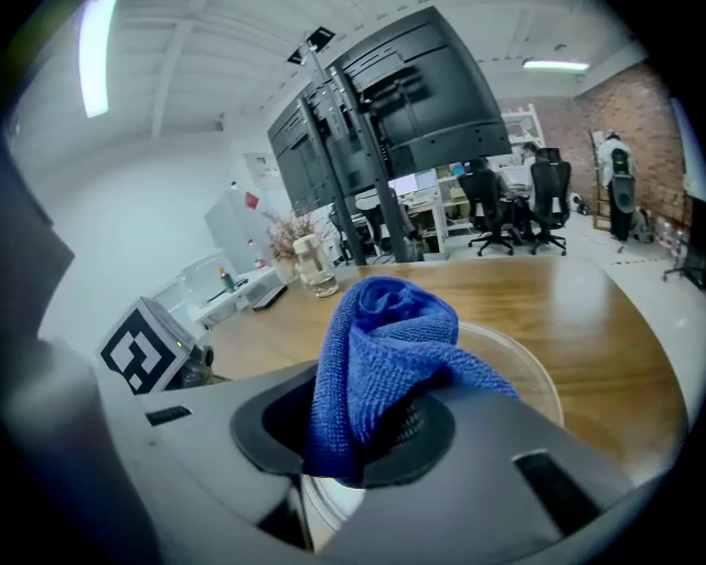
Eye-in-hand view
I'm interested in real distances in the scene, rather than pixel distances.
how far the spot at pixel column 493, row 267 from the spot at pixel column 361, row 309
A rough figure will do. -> 0.35 meters
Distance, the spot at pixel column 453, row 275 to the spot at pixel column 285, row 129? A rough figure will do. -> 1.15 meters
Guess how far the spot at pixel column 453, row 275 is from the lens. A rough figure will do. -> 0.32 meters
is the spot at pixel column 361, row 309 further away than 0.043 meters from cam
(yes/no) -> yes
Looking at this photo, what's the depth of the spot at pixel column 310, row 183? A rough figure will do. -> 0.84 meters
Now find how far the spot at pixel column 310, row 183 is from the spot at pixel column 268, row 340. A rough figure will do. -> 0.84 meters
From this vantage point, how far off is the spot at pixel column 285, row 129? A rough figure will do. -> 0.75 meters
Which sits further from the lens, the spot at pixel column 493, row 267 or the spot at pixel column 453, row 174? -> the spot at pixel column 453, row 174
